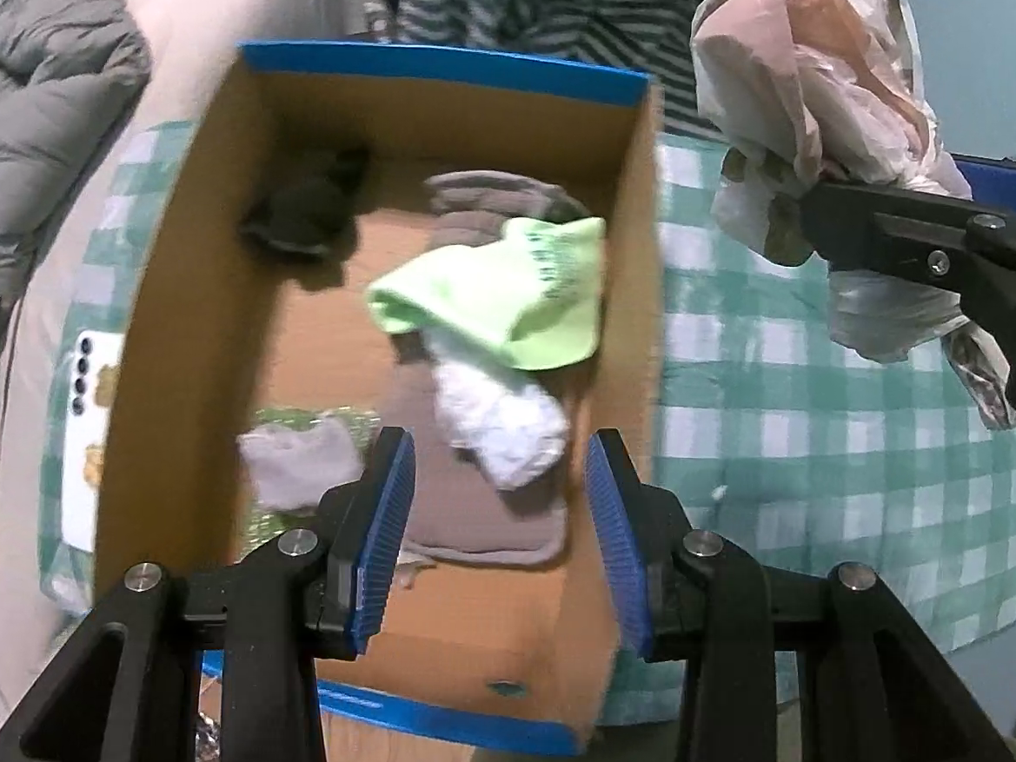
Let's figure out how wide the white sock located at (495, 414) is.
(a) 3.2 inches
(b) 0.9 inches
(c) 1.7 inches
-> (c) 1.7 inches
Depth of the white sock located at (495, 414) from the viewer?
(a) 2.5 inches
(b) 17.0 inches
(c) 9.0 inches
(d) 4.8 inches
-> (c) 9.0 inches
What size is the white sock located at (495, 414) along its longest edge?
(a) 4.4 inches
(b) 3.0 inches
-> (b) 3.0 inches
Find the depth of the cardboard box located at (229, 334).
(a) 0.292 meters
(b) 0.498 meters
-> (a) 0.292 meters
